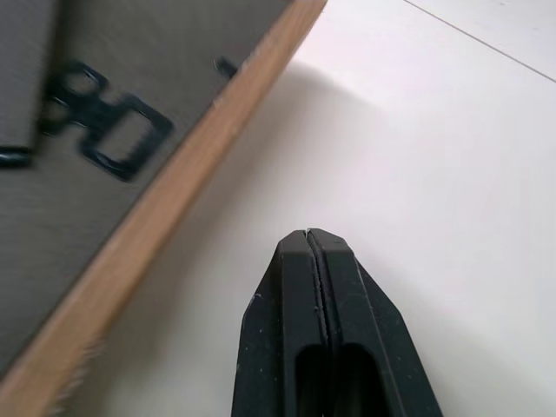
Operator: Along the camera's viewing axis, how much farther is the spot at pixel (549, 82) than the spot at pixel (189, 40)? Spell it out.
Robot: Four inches
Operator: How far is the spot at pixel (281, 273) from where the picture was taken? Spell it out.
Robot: Three inches
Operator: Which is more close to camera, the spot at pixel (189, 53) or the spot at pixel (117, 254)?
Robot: The spot at pixel (117, 254)
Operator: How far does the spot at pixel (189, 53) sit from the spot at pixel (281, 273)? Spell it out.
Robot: Three inches
